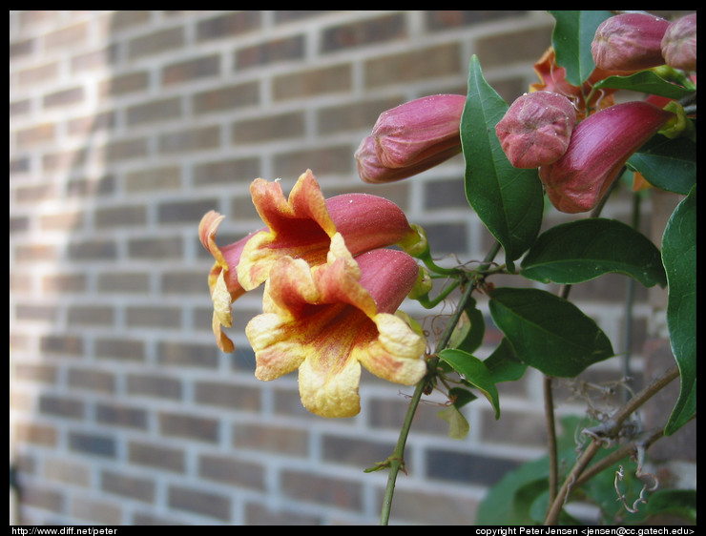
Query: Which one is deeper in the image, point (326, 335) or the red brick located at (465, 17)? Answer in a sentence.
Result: Between the red brick located at (465, 17) and point (326, 335), the greater distance from the camera belongs to the red brick located at (465, 17).
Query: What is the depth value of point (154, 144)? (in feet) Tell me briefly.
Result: Measured from the camera, point (154, 144) is 7.0 ft away.
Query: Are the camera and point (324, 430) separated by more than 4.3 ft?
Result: yep
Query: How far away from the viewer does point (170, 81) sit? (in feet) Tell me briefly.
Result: Point (170, 81) lies at roughly 6.9 ft from the camera.
